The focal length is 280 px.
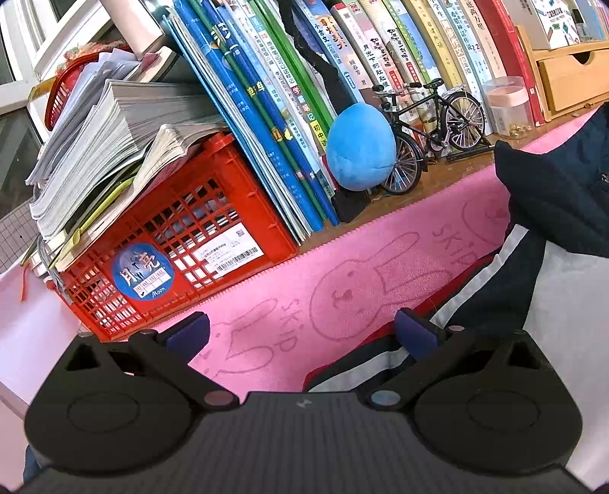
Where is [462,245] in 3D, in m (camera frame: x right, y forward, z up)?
(0.107, 0.172, 0.001)

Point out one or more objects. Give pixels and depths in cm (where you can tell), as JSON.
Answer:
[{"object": "blue plush egg", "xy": [360, 146], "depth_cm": 22.5}, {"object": "pink rabbit-print towel", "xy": [365, 281], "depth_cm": 19.6}, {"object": "model bicycle", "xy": [434, 122], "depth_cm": 26.3}, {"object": "clear jar", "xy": [506, 105]}, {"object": "red crate", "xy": [179, 243], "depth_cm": 28.2}]

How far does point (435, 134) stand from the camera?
266 millimetres

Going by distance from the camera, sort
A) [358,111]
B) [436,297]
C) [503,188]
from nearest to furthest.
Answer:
[436,297] → [503,188] → [358,111]

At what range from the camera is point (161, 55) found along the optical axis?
19.4cm

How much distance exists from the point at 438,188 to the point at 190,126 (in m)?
0.224

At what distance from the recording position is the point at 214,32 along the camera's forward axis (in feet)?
0.651

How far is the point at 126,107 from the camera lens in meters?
0.163

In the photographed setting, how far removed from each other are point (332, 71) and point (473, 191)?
16.6cm

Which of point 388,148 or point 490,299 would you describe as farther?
point 388,148

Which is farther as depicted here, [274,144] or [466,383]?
[274,144]

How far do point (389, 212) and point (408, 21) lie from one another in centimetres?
22.4

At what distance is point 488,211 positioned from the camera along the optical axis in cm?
18.1

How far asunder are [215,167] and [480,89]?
0.311 m

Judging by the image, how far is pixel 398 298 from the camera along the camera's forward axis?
0.168 metres

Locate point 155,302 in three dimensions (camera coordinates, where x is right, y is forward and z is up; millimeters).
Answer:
(-185, 319, -71)

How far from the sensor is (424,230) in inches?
8.20

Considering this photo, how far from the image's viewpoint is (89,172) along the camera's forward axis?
0.178 m
